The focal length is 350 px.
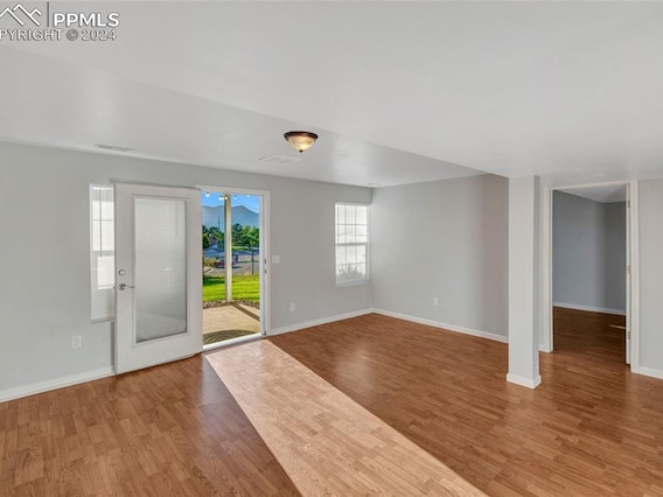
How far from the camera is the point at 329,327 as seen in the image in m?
5.74

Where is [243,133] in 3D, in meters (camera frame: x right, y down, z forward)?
(-0.74, -0.98, 3.02)

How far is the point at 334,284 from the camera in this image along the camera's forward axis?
20.1 feet

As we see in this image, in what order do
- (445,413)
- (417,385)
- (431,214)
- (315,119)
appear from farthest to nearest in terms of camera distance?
(431,214) > (417,385) > (445,413) > (315,119)

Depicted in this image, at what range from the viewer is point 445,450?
7.99 feet

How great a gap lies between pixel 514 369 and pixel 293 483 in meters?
2.56

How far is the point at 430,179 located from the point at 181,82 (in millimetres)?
4586

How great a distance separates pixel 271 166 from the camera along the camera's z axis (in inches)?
177

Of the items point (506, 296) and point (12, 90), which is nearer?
point (12, 90)

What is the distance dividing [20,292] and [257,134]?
276 centimetres

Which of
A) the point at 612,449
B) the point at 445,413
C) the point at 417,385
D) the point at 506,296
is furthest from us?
the point at 506,296

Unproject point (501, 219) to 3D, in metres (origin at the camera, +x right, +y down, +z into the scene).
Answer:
(2.42, -0.41, 4.86)

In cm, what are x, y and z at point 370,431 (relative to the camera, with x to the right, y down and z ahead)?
(31, 142, 270)

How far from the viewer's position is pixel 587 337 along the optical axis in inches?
196

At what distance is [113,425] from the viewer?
2.91m

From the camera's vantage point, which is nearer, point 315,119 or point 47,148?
point 315,119

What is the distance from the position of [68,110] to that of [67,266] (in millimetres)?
1887

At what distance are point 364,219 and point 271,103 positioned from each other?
5.16 meters

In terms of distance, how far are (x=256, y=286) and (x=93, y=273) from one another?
19.2ft

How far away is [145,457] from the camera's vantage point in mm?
2477

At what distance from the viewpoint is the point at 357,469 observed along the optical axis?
2266mm

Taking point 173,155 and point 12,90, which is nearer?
point 12,90

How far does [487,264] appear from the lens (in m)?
5.03
